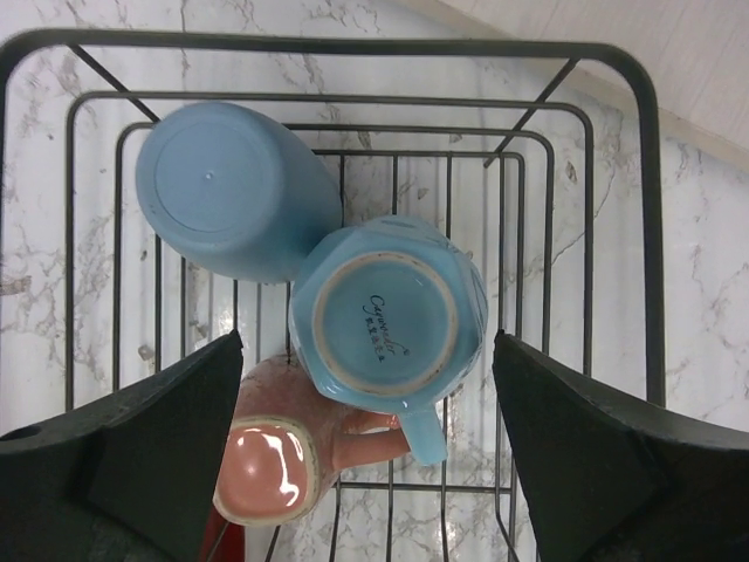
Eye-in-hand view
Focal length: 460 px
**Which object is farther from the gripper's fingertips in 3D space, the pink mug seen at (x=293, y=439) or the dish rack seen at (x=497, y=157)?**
dish rack

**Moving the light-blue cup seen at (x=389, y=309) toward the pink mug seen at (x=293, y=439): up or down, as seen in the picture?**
down

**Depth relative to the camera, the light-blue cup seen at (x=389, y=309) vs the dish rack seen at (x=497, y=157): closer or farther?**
closer

